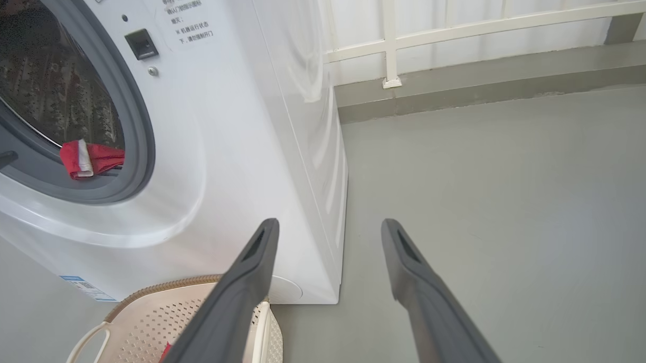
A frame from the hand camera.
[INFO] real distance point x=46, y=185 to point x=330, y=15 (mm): 1039
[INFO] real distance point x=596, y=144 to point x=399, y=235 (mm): 886
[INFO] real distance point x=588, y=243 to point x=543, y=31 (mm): 993
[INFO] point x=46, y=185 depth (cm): 37.3
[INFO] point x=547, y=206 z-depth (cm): 55.1
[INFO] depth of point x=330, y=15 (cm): 105.8
